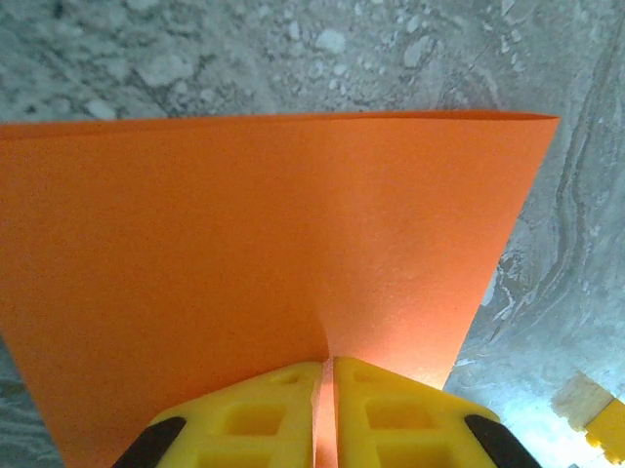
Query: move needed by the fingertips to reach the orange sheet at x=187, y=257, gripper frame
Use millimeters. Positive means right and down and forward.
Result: (-21, -43, -18)
